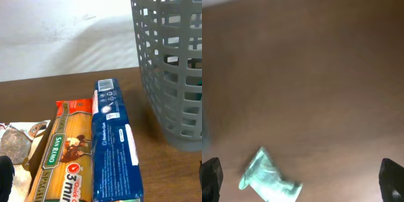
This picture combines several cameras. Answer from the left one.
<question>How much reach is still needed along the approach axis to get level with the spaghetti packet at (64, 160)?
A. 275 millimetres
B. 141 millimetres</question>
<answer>B</answer>
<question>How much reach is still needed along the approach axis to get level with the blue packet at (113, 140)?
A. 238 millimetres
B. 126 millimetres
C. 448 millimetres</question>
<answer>B</answer>
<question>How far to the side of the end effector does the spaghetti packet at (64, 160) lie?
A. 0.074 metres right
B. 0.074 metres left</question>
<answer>B</answer>
